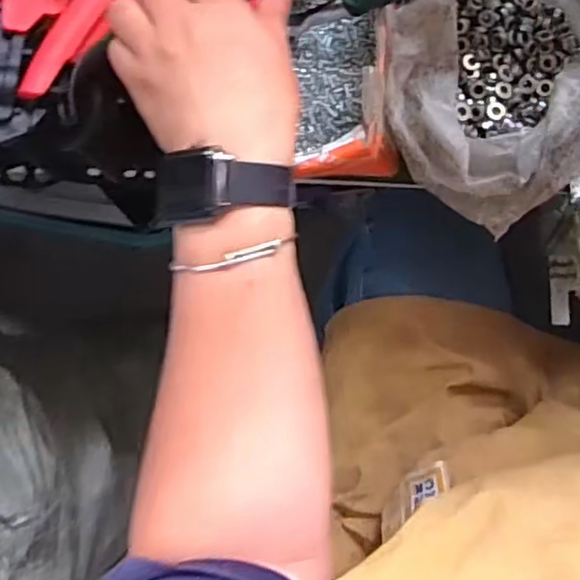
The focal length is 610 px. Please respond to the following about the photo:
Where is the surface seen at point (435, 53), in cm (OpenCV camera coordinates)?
(9.0, -14.7, 34.6)

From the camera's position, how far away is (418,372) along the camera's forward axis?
48.2 cm

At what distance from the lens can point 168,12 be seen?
32.2 cm

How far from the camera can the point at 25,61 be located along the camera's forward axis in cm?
36.1

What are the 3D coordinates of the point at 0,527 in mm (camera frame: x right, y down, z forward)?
(-213, 169, 608)

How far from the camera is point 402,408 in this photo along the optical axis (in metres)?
0.483

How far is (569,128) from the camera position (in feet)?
1.043

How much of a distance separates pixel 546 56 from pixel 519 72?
0.074ft

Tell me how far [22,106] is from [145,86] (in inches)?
3.10

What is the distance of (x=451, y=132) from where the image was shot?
336 millimetres

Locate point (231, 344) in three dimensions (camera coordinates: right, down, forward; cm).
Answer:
(-2.3, 2.1, 32.0)

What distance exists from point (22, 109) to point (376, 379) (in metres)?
0.308

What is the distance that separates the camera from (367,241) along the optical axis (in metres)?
0.543

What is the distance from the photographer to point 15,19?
1.185 feet

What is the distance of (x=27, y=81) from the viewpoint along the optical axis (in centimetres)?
35.6
